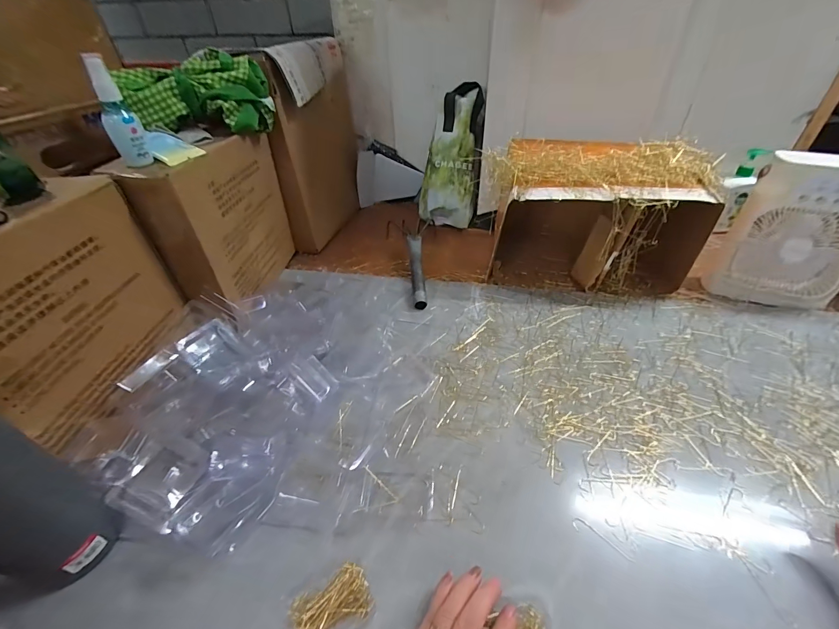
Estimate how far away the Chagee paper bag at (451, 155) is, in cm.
85.7
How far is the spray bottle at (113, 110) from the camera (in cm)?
43.4
